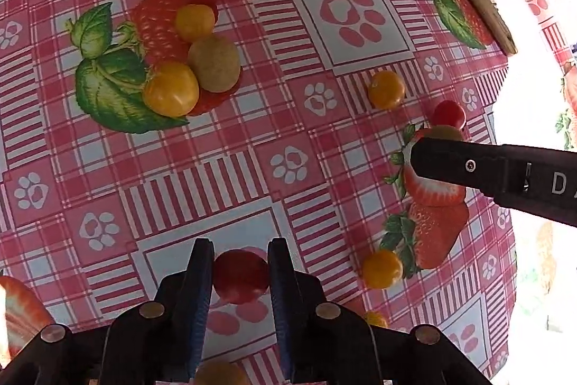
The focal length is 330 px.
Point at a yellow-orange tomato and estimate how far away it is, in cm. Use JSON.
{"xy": [171, 88], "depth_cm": 13.9}
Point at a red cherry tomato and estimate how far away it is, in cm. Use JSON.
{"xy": [447, 112], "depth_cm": 17.6}
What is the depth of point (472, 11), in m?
0.222
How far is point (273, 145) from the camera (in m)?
0.156
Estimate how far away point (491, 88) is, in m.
0.209
